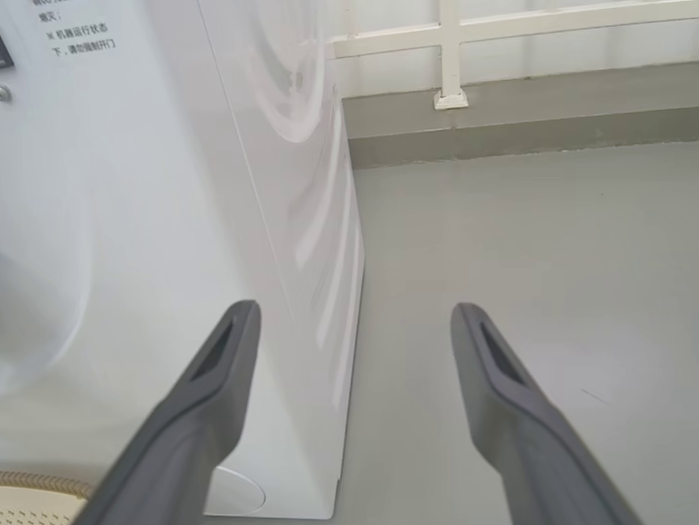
Given point (461, 106) and point (45, 380), return the one closer to the camera. Answer: point (45, 380)
Given point (619, 244) and point (193, 385), return the one closer to the camera. Answer: point (193, 385)
Given point (286, 193) and point (672, 343), return the one closer to the camera. Answer: point (286, 193)
Estimate depth: point (552, 255). Answer: 28.8 inches
Any idea how far point (286, 193) is from point (552, 255)? Answer: 20.1 inches
